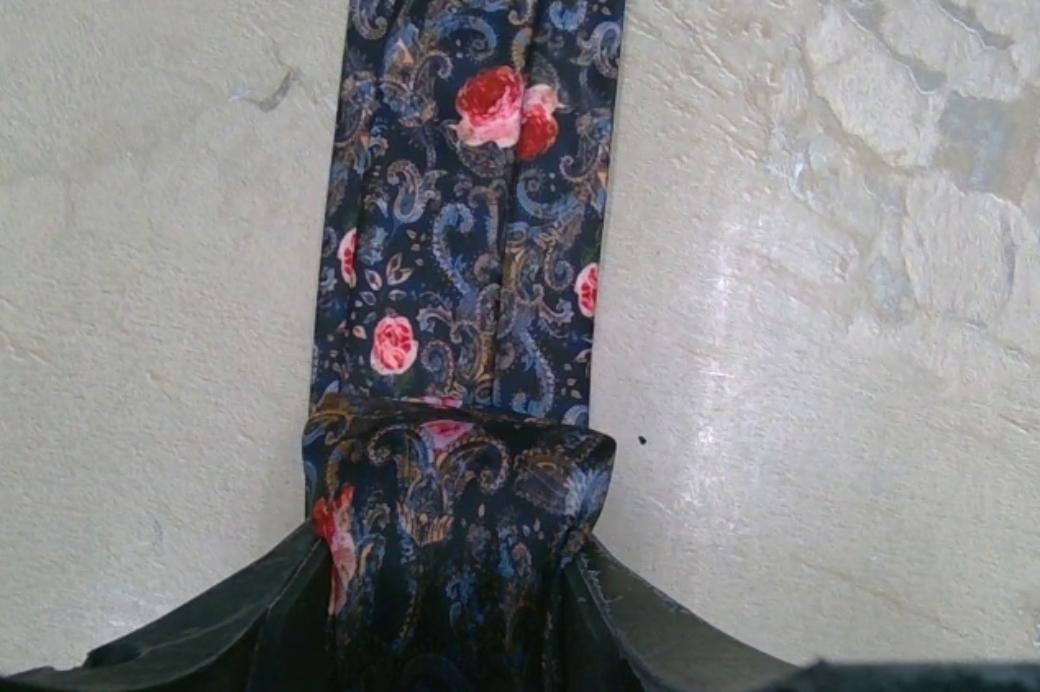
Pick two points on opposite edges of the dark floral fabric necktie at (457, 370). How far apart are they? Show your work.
True size ≈ 6.3 cm
Edge pixels: (312, 368), (589, 373)
Size in pixels = √((589 − 312)² + (373 − 368)²) = 277 px
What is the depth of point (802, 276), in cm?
17.0
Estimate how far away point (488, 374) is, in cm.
16.2
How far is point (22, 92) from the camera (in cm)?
16.4
